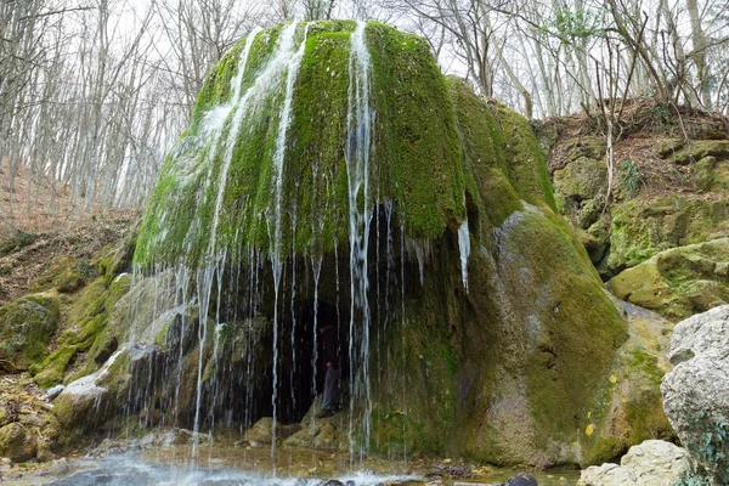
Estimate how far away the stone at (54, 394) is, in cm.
826.6
